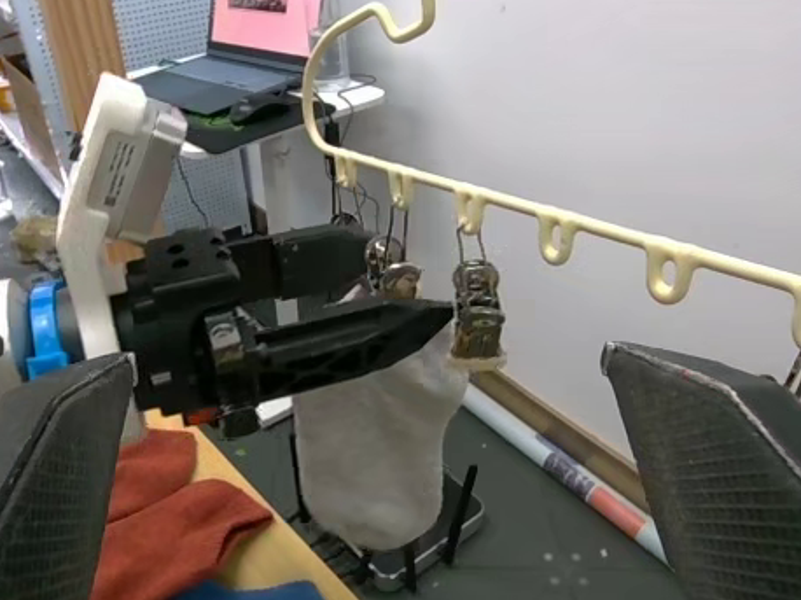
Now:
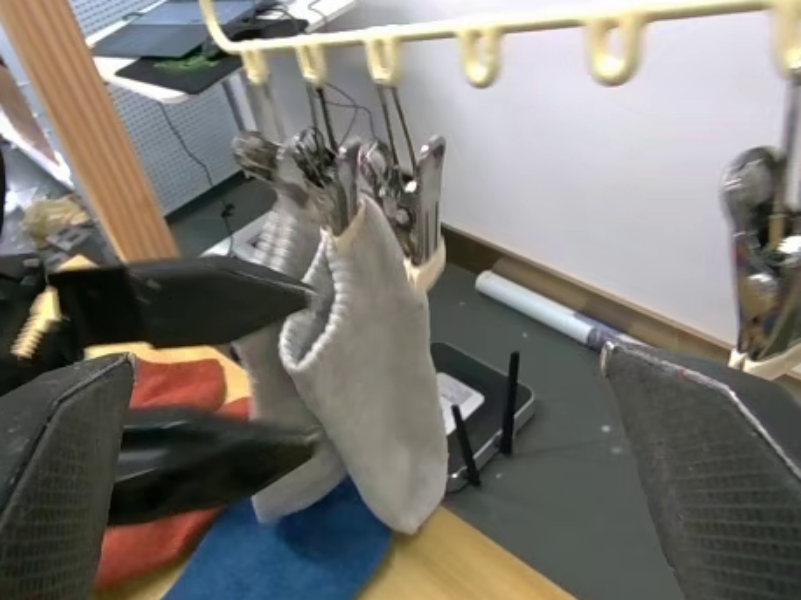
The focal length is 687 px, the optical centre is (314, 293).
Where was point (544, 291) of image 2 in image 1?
[511, 407]
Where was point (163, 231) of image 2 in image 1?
hidden
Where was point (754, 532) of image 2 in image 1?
on the gripper
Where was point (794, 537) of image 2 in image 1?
on the gripper
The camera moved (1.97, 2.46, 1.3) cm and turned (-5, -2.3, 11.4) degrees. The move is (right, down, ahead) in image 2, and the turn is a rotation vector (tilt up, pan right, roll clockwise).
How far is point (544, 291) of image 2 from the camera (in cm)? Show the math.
In image 1: (511, 407)
Lens distortion: small
Without the rotation = (511, 407) rotated by (5, 2.3, -11.4) degrees = (552, 304)
Shift in y = 304 − 291 = 13 px
Pixels from centre = 304 − 293 = 11 px
Depth = (focal length × move down − pixels from centre × move ahead) ÷ shift = (687 × 2.46 − 11 × 1.3) ÷ 13 = (1690.02 − 14.3) ÷ 13 = 1675.72 ÷ 13 = 128.9 cm
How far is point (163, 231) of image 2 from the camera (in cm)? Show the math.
In image 1: hidden, so can't triangulate
Depth ≈ 57.5 cm
